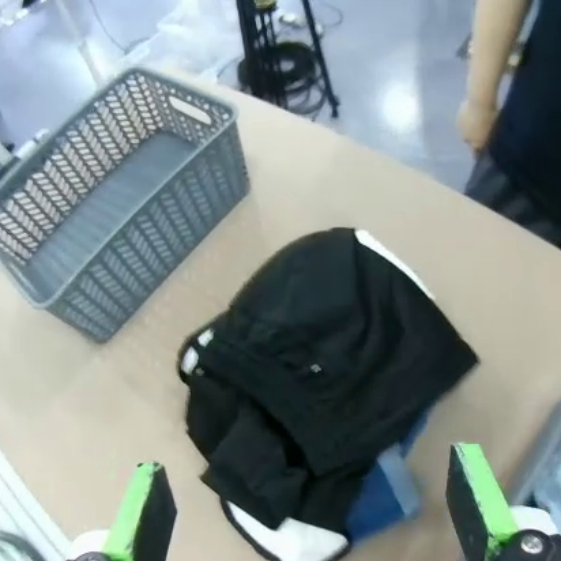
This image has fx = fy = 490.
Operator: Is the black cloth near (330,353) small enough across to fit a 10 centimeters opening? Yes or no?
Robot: no
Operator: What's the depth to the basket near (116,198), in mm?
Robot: roughly 619 millimeters
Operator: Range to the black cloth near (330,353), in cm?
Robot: roughly 39.6 centimeters
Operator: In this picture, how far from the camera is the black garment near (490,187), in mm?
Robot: roughly 744 millimeters
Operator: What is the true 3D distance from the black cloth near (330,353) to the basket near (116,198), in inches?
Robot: roughly 16.6 inches
